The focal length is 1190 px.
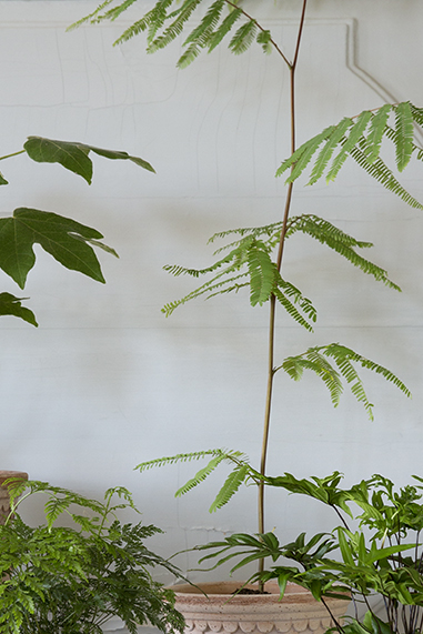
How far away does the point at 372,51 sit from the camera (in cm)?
152

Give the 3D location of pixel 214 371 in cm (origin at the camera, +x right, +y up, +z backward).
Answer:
(0, -7, -148)

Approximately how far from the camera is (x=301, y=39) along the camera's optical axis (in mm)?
1523

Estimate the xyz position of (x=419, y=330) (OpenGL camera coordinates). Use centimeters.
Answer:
(26, -2, -148)

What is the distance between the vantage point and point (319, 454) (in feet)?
4.79

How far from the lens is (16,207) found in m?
1.50

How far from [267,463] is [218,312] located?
7.8 inches

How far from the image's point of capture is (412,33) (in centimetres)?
153

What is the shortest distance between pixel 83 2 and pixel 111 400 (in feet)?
1.62

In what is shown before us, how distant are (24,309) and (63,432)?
22 cm

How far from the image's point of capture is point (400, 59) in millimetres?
1523

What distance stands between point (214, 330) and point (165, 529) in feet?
0.83

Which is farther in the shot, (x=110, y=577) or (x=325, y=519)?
(x=325, y=519)

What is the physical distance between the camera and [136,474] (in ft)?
4.80

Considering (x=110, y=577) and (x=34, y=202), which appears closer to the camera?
(x=110, y=577)

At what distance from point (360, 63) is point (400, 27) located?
0.07 meters

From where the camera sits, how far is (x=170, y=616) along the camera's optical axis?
1114 mm

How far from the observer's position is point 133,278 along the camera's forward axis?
149cm

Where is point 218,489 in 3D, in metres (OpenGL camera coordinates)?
(0.01, -0.21, -1.46)

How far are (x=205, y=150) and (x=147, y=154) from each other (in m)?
0.07

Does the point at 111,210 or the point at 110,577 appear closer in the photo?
the point at 110,577
